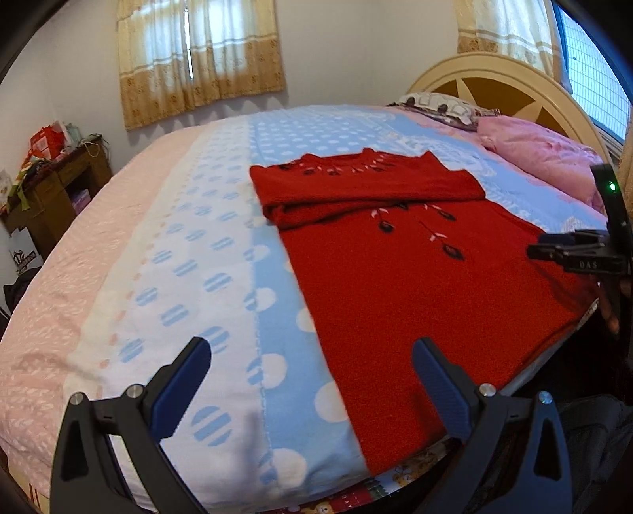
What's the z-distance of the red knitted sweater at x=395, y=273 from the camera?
8.5 inches
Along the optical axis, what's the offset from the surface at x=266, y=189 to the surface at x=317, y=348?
-6.4 inches
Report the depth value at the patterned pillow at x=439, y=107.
36.9 inches
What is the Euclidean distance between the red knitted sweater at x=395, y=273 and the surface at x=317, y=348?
4.0 inches
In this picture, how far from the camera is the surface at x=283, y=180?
14.1 inches
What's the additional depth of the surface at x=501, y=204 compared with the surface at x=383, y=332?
6.2 inches
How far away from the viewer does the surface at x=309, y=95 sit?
71.3 inches
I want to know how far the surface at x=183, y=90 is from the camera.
55.8 inches
